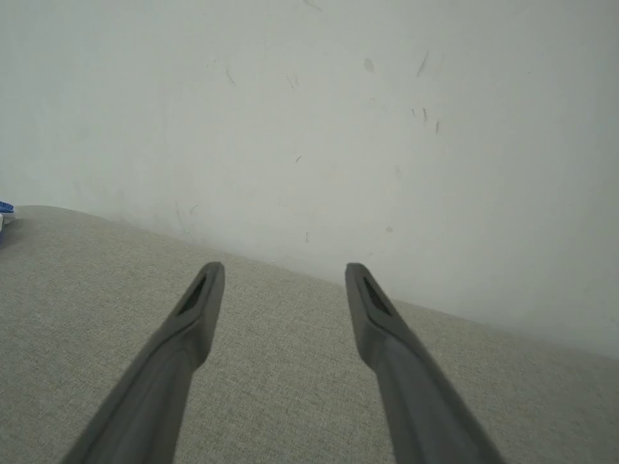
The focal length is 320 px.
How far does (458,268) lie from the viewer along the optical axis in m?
0.473

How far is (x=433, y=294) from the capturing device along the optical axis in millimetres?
504

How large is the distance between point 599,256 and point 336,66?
40.4cm

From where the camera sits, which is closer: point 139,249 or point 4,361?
point 4,361

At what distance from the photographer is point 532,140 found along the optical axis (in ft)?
1.235

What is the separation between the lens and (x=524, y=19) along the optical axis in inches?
13.03

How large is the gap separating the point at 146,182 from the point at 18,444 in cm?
49.7

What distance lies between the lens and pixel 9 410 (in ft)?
0.632

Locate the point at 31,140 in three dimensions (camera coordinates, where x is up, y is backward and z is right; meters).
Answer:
(0.206, -0.650, -0.621)

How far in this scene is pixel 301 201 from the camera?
505 millimetres

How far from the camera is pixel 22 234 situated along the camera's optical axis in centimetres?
40.6

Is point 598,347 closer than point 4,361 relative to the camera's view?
No

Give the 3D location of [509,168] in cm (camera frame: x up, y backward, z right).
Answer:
(7.6, -39.7, 23.9)

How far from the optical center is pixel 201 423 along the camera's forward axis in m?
0.209

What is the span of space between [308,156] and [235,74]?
0.514 feet

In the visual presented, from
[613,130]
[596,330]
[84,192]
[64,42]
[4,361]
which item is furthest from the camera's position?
[84,192]

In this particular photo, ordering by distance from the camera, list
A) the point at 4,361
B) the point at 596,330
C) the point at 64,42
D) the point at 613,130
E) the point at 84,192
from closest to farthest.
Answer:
the point at 4,361, the point at 613,130, the point at 596,330, the point at 64,42, the point at 84,192

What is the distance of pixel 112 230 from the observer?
45.7cm

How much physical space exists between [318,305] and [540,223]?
299 millimetres

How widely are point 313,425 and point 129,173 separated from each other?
1.903 ft

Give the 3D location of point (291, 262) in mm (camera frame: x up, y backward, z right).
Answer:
(-55, -564, -33)

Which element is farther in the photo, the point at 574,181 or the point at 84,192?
the point at 84,192

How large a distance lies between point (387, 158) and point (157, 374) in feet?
1.356
